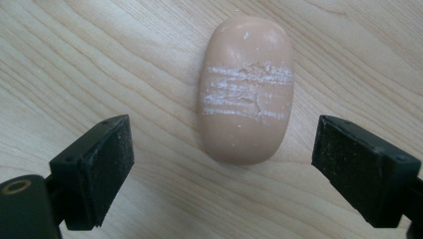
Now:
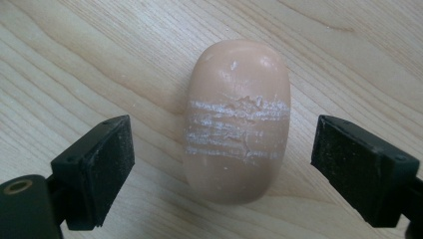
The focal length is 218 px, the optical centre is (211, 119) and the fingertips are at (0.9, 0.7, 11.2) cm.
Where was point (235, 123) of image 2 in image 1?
[248, 85]
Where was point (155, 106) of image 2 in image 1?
[171, 77]
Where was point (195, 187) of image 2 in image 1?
[211, 145]
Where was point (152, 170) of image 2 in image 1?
[168, 137]
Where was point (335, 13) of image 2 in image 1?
out of view
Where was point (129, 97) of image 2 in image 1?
[148, 68]
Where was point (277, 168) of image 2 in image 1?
[284, 129]
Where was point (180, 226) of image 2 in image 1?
[193, 190]
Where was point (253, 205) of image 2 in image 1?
[261, 170]
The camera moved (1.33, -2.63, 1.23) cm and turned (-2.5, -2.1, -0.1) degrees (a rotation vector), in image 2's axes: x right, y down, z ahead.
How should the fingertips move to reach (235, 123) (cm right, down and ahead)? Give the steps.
In image 1: (248, 85)
Lens distortion: small
Corrected for the turn = (248, 85) rotated by (2.5, 2.1, 0.1) degrees = (257, 75)
Shift in y = 75 - 123 = -48 px
Pixels from centre = 75 - 119 = -44 px
Depth = (focal length × move down - pixels from centre × move ahead) / shift = (218 × (-2.63) - (-44) × 1.23) / (-48) = (-573.34 - (-54.12)) / (-48) = -519.22 / (-48) = 10.8 cm
Right of the camera = (x - centre x) × depth / focal length = (235 - 211) × 10.8 / 218 = 1.2 cm
Down from the camera = (y - centre y) × depth / focal length = (123 - 119) × 10.8 / 218 = 0.2 cm
Offset = (right, down, depth) - fingertips = (1.2, 0.2, 10.8) - (0.9, 0.7, 11.2) = (0.3, -0.5, -0.4) cm
Between the fingers? yes
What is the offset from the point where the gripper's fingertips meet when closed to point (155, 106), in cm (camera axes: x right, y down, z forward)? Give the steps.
In image 1: (171, 77)
Lens distortion: small
Corrected for the turn = (171, 77) rotated by (2.5, 2.1, 0.1) degrees = (179, 67)
Shift in y = 67 - 106 = -39 px
Pixels from centre = 67 - 119 = -52 px
Depth = (focal length × move down - pixels from centre × move ahead) / shift = (218 × (-2.63) - (-52) × 1.23) / (-39) = (-573.34 - (-63.96)) / (-39) = -509.38 / (-39) = 13.1 cm
Right of the camera = (x - centre x) × depth / focal length = (155 - 211) × 13.1 / 218 = -3.4 cm
Down from the camera = (y - centre y) × depth / focal length = (106 - 119) × 13.1 / 218 = -0.8 cm
Offset = (right, down, depth) - fingertips = (-3.4, -0.8, 13.1) - (0.9, 0.7, 11.2) = (-4.3, -1.5, 1.9) cm
Between the fingers? no
